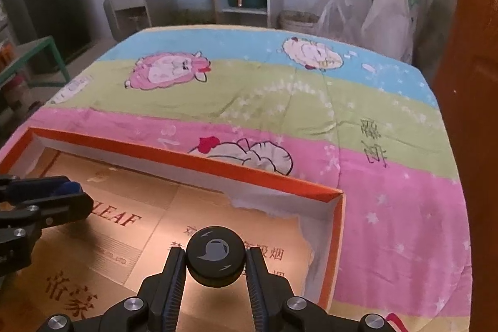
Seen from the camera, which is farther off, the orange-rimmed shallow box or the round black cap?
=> The orange-rimmed shallow box.
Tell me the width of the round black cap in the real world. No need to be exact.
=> Approx. 3 centimeters.
